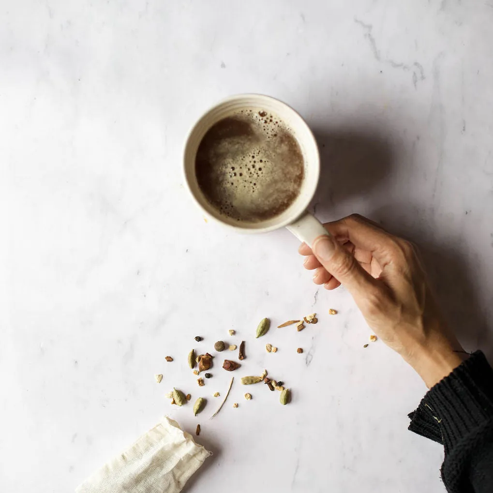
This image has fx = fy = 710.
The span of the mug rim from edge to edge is 91 mm.
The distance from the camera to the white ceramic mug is 462 mm.
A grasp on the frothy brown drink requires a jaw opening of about 74 mm.
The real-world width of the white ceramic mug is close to 87 mm.
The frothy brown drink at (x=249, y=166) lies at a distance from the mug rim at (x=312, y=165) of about 43 mm.
